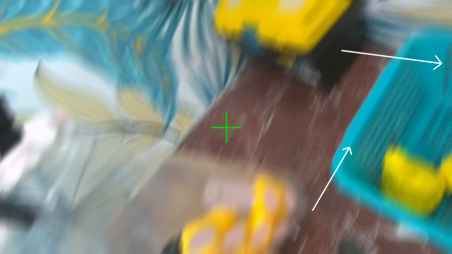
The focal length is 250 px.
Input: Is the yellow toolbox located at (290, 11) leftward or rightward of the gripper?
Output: Confirmed: right.
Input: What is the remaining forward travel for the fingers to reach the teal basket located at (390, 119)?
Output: Roughly 26.4 cm.
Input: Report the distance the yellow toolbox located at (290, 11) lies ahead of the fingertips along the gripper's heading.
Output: The yellow toolbox located at (290, 11) is 43.0 cm ahead.
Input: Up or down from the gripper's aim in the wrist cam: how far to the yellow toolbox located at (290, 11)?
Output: Estimate: 2.7 cm up.
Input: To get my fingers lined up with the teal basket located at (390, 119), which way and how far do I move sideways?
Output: Maybe 19.3 cm to the right.
